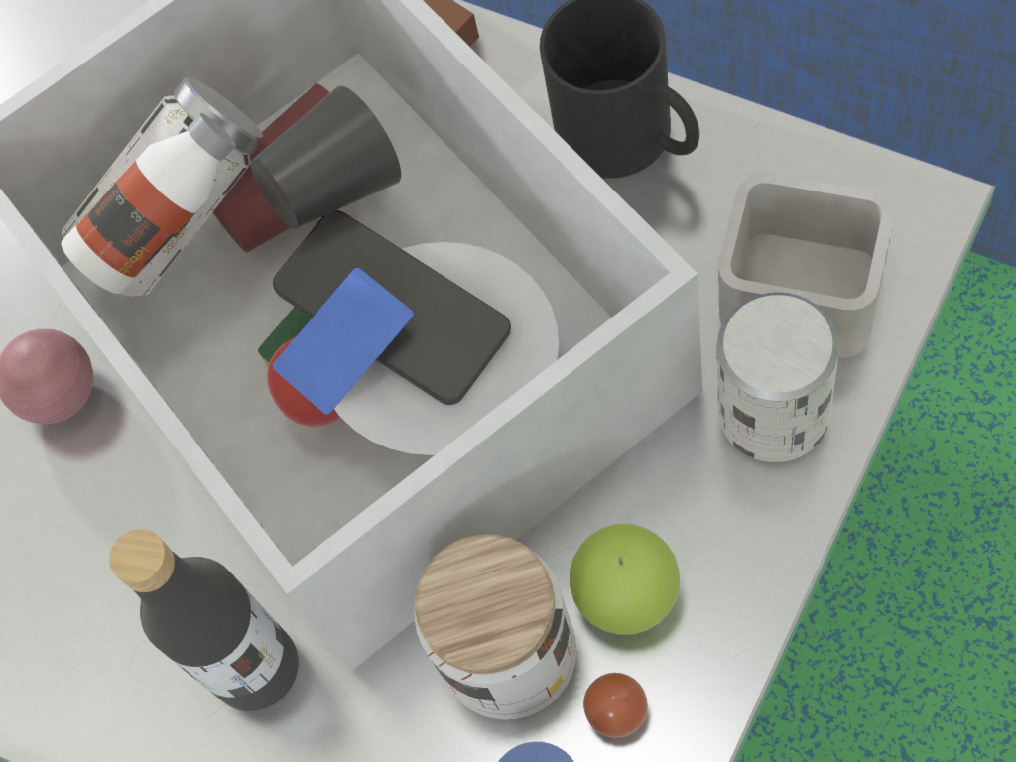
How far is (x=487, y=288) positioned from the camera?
1084 millimetres

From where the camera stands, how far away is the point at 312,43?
3.983ft

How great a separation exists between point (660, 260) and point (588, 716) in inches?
11.12

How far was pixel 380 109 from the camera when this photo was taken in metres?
1.234

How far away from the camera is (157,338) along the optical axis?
3.860 ft

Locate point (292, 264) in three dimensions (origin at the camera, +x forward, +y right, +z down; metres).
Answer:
(1.074, -0.142, -0.077)

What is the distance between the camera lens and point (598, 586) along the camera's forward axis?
100.0 centimetres

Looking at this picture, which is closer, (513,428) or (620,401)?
(513,428)

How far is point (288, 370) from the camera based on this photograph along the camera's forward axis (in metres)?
1.054

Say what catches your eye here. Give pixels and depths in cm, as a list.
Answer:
- mug [607, 62]: 119.6 cm
- ball [615, 704]: 98.9 cm

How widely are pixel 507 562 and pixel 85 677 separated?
0.322m

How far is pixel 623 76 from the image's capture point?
47.68 inches

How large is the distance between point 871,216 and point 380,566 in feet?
1.330

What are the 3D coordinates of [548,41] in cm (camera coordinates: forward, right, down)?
(112.8, 2.8, -23.5)

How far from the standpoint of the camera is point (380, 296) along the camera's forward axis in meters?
1.051

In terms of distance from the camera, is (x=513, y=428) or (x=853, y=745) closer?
(x=513, y=428)

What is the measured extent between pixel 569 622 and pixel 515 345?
187mm

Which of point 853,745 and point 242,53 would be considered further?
point 853,745
